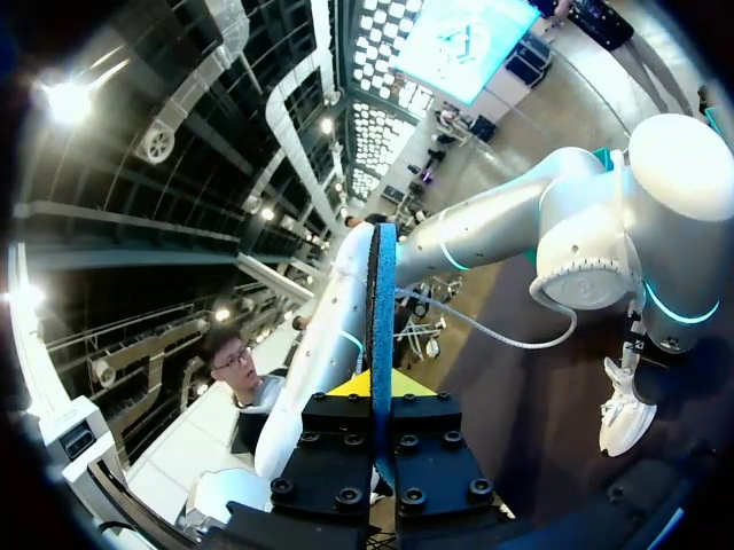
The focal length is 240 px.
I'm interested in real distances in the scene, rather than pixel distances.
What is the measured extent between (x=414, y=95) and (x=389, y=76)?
3.178 ft

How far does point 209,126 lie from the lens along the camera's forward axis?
313.4 cm

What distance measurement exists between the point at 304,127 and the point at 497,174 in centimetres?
541.6

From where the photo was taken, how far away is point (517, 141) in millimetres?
3148

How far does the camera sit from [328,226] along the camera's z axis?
7.762 m

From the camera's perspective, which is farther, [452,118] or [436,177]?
[436,177]

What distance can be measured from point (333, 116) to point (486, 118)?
4.573 m

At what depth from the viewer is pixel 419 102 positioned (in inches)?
223.36

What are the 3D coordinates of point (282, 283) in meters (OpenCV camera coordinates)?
(-2.771, 0.051, 6.277)

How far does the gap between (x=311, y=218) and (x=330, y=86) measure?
4.418 meters

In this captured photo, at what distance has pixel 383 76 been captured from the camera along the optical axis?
512.8cm

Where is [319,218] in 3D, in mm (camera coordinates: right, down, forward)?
(-2151, -2145, 7775)

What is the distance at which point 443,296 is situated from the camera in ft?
10.843

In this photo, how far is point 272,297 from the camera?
7.591 meters

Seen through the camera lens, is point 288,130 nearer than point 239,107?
No

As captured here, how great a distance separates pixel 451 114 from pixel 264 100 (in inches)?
197.85

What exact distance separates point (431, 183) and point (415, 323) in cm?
513.9

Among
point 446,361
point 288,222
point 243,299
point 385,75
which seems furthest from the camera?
point 288,222

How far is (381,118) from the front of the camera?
6575 millimetres

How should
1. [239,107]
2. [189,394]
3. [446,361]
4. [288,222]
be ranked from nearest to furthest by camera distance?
1. [446,361]
2. [239,107]
3. [189,394]
4. [288,222]

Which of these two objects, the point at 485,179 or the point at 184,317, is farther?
the point at 184,317

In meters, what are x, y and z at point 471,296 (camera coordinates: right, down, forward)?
(1.006, 0.164, 2.611)

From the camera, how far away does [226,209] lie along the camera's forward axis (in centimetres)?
530.3
